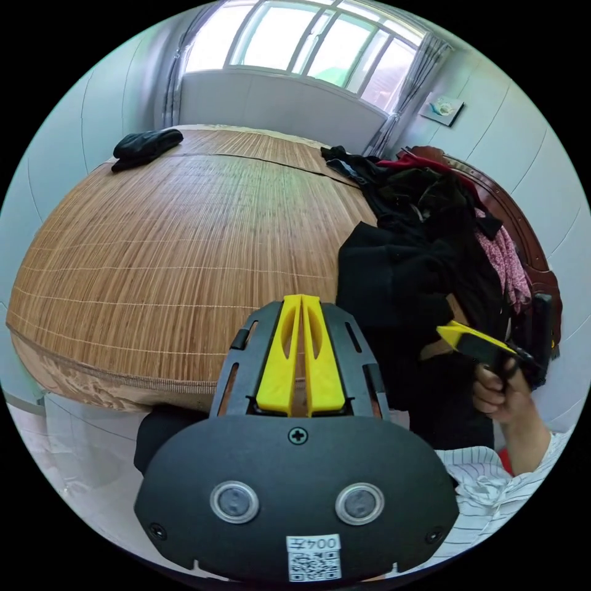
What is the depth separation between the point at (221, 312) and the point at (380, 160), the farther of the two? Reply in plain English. About 49.8cm further away.
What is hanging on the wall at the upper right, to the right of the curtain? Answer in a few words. A small picture or wall decoration
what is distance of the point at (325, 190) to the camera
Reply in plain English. 61.5cm.
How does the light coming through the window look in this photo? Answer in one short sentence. The window light is very bright and looks washed out in places.
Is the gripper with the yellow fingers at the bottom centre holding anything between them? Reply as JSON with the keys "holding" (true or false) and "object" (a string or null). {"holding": false, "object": null}
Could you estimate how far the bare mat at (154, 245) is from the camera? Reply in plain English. 27.7cm, roughly.
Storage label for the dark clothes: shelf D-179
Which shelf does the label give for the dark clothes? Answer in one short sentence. The dark clothes go on shelf D-179.
